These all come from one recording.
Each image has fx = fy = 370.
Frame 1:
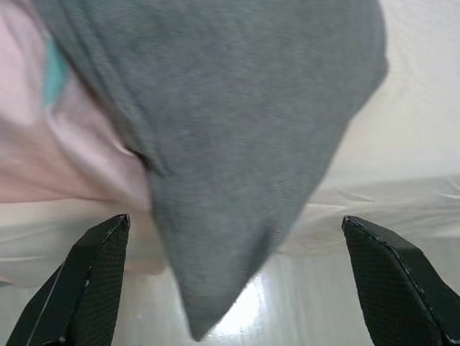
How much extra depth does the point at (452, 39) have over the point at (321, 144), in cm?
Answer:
21.6
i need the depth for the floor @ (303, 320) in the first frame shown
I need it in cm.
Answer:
73.7
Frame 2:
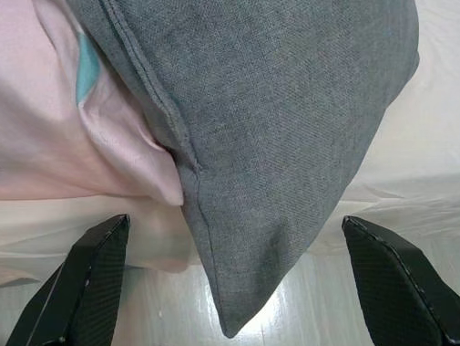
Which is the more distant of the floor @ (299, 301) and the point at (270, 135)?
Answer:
floor @ (299, 301)
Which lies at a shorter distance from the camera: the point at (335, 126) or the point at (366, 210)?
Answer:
point at (335, 126)
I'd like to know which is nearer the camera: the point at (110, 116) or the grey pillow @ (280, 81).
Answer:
grey pillow @ (280, 81)
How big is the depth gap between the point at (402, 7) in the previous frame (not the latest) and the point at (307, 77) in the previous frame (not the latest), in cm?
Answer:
23.1
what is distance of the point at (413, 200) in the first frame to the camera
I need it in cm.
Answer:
37.3
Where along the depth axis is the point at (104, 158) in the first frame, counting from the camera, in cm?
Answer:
18.4
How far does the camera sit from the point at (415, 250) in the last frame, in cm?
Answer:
8.9
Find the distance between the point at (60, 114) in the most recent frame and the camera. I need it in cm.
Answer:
19.5
